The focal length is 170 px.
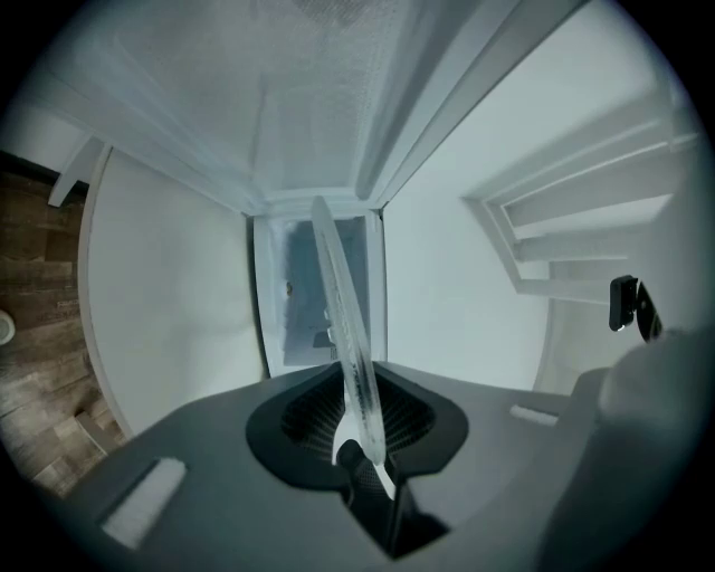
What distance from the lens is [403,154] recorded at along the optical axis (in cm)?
13.2

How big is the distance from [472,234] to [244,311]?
964mm

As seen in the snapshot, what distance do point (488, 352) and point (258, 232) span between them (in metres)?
1.167

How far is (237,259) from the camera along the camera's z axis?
0.774 ft

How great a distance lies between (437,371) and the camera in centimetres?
72.7

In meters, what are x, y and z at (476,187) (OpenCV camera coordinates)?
(0.565, -0.459, 0.639)

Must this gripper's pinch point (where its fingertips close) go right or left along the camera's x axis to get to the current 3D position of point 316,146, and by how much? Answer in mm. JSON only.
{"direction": "left", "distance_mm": 47}

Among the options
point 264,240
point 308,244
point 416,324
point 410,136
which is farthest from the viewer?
point 416,324

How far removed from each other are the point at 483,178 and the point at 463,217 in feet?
0.707

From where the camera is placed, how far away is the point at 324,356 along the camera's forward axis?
0.318 meters

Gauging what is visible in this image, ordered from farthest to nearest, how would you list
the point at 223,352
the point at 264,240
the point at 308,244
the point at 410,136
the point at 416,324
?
1. the point at 416,324
2. the point at 308,244
3. the point at 264,240
4. the point at 223,352
5. the point at 410,136

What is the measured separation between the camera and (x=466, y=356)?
755 mm

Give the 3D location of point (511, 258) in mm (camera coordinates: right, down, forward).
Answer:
(921, -151, 801)

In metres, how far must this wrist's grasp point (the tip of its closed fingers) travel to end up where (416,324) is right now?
0.649

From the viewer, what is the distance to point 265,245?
269 mm

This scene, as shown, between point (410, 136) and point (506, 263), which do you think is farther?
point (506, 263)

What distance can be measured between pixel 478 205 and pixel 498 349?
0.844 metres

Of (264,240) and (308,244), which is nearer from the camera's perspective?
(264,240)

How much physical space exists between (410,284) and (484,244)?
1.646 ft

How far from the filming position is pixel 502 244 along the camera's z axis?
785mm

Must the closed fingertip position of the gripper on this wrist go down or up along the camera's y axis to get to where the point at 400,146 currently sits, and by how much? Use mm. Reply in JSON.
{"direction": "up", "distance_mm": 174}

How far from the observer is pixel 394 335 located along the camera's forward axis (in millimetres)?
682

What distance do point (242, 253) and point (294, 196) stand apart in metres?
0.130

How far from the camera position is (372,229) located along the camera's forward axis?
293 mm

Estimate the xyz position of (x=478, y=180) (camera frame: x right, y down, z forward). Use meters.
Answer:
(0.534, -0.456, 0.580)

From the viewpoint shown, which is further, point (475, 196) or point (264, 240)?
point (475, 196)

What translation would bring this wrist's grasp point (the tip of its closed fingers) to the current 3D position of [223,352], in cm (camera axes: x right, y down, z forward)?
(-19.1, 4.1, 7.7)
